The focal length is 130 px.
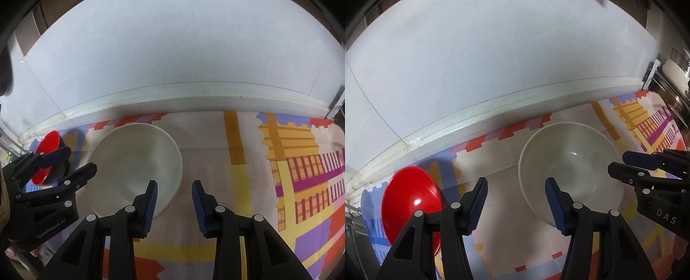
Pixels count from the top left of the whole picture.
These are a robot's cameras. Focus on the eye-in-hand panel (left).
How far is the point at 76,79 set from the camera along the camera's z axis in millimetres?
164

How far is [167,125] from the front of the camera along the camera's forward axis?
0.215m

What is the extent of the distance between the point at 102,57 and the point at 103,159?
153 millimetres

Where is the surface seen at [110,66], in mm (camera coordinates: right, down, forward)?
(-96, -125, 157)

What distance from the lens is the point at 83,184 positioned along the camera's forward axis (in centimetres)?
11.3

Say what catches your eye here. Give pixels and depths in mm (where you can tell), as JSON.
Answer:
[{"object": "red bowl", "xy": [46, 151]}, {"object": "white bowl", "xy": [133, 159], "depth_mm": 197}, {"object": "white wall", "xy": [173, 54], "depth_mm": 149}, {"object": "colourful patterned mat", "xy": [216, 151], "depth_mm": 191}]

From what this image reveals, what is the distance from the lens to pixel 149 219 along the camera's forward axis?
79mm

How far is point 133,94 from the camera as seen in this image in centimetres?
20.8

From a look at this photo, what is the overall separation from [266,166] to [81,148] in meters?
0.342

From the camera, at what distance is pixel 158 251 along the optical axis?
0.440ft

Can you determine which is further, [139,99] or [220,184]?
[139,99]

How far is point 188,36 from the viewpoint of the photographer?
0.405ft

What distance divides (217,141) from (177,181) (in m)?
0.101

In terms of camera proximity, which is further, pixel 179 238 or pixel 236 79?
pixel 236 79

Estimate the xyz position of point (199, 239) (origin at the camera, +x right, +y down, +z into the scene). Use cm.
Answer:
(3.2, 11.5, 13.7)

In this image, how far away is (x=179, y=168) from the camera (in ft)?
0.442

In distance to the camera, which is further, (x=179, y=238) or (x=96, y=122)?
(x=96, y=122)
